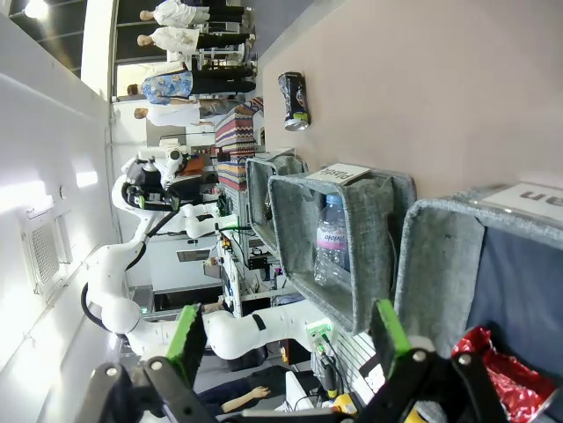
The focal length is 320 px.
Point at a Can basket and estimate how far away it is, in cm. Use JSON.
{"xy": [440, 265], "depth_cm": 32.0}
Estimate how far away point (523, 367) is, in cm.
22.0
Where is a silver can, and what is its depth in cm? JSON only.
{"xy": [292, 99], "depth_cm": 67.0}
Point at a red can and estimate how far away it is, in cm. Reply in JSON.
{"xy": [497, 371], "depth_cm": 22.7}
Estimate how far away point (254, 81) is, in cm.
371.4
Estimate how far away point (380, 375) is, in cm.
68.0
